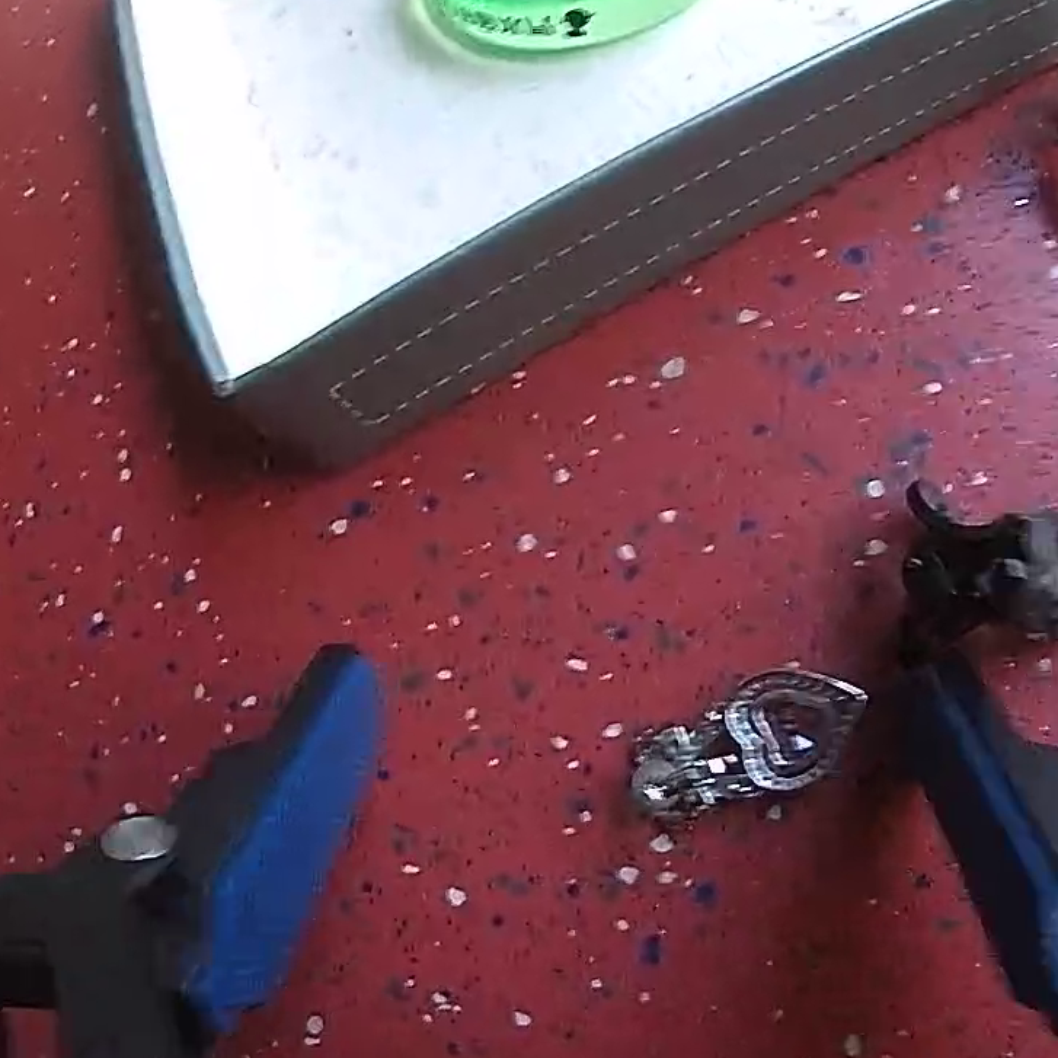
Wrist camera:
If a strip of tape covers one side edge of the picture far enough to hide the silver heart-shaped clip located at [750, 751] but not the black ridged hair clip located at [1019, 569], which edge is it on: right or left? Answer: left
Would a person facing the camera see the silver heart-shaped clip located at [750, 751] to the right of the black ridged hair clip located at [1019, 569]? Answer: yes
